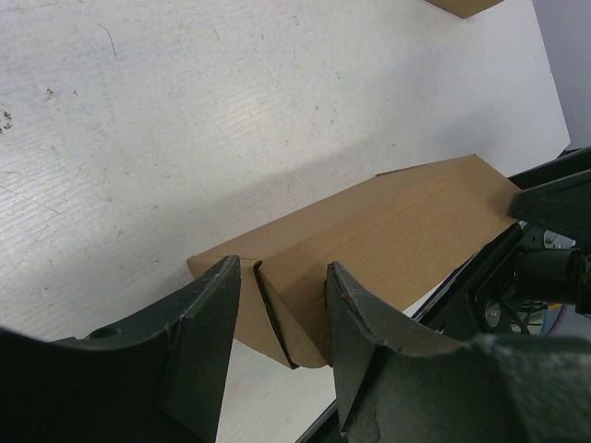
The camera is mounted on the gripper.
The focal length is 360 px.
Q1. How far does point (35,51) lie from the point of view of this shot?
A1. 18.5 cm.

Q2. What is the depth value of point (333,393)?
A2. 28.3 cm.

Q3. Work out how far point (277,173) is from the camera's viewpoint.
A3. 26.2 cm.

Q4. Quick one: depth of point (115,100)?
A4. 20.5 cm.

